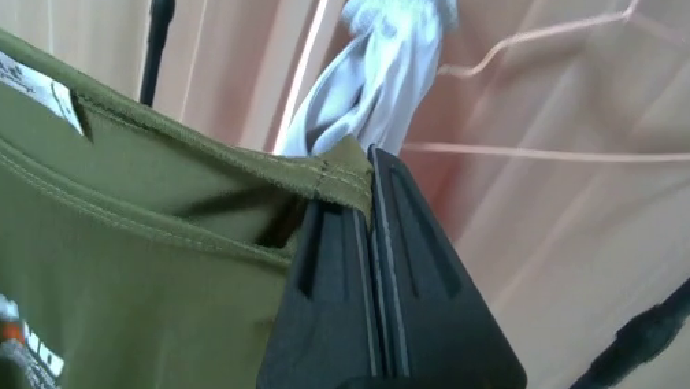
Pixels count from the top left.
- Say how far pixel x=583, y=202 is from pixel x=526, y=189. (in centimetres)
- ~7.5 cm
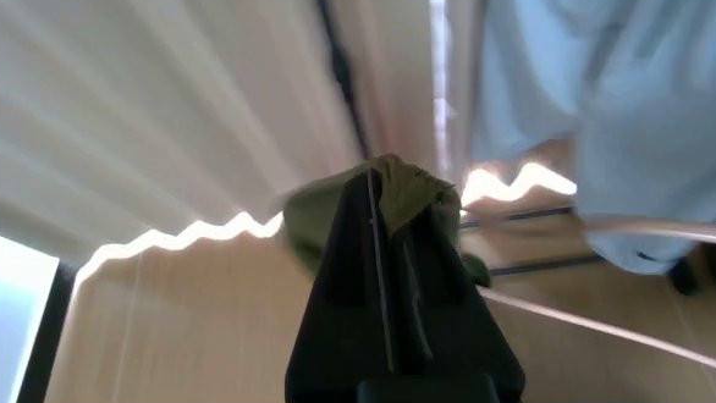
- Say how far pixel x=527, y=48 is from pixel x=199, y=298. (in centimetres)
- ~123.6 cm
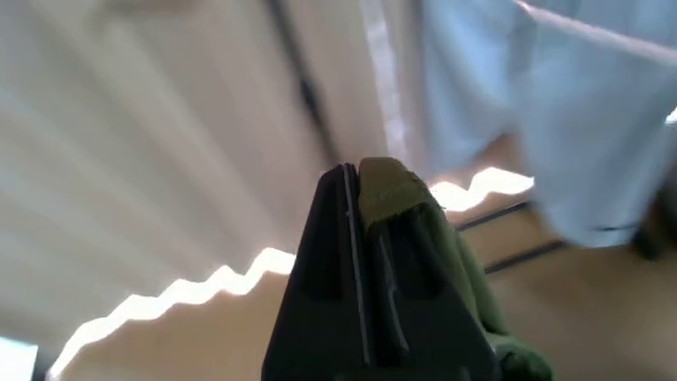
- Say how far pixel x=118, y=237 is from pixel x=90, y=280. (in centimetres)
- ~26.9 cm
